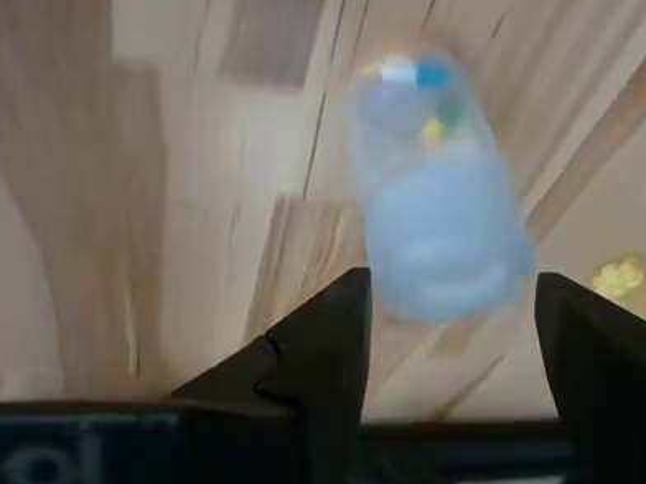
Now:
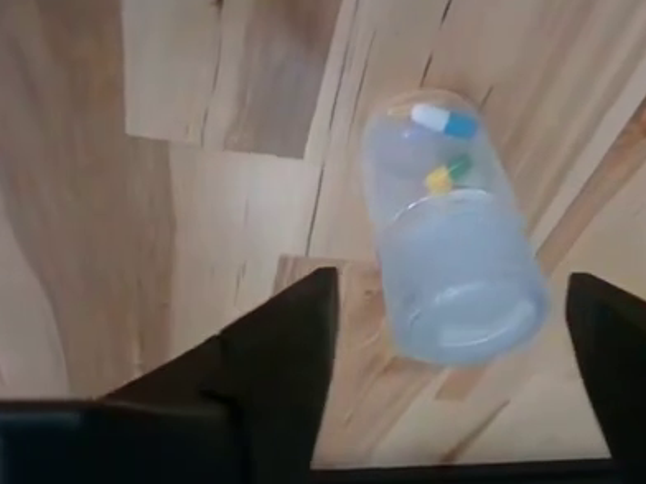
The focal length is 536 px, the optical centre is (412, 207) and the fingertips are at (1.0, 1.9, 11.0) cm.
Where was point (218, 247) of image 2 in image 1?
[211, 188]
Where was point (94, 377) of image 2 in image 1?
[86, 331]
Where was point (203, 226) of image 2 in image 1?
[196, 163]
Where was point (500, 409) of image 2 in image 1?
[494, 364]
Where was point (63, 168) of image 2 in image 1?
[46, 97]
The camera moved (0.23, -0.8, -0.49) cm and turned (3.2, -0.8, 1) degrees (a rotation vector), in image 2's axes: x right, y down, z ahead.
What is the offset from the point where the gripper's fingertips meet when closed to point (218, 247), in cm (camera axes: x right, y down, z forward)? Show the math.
Same point in image 1: (211, 188)
Lens distortion: small
Without the rotation = (211, 188) rotated by (-3.2, 0.8, -1) degrees = (220, 221)
Shift in y = 221 - 247 = -26 px
Pixels from centre = 221 - 207 = 14 px
Depth = (focal length · move down - pixels from centre · move ahead) / shift = (536 · (-0.8) - 14 · (-0.49)) / (-26) = (-428.8 - (-6.86)) / (-26) = -421.94 / (-26) = 16.2 cm
Right of the camera = (x - centre x) · depth / focal length = (218 - 412) · 16.2 / 536 = -5.9 cm
Down from the camera = (y - centre y) · depth / focal length = (247 - 207) · 16.2 / 536 = 1.2 cm
From the fingertips = (right, down, depth) - fingertips = (-5.9, 1.2, 16.2) - (1.0, 1.9, 11.0) = (-6.9, -0.7, 5.2) cm
Would closing now pinch that exact spot? no
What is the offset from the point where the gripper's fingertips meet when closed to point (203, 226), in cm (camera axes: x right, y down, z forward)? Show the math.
Same point in image 1: (196, 163)
Lens distortion: small
Without the rotation = (196, 163) rotated by (-3.2, 0.8, -1) degrees = (205, 197)
Shift in y = 197 - 226 = -29 px
Pixels from centre = 197 - 207 = -10 px
Depth = (focal length · move down - pixels from centre · move ahead) / shift = (536 · (-0.8) - (-10) · (-0.49)) / (-29) = (-428.8 - 4.9) / (-29) = -433.7 / (-29) = 15.0 cm
Right of the camera = (x - centre x) · depth / focal length = (203 - 412) · 15.0 / 536 = -5.8 cm
Down from the camera = (y - centre y) · depth / focal length = (226 - 207) · 15.0 / 536 = 0.5 cm
From the fingertips = (right, down, depth) - fingertips = (-5.8, 0.5, 15.0) - (1.0, 1.9, 11.0) = (-6.8, -1.4, 4.0) cm
Would closing now pinch that exact spot? no
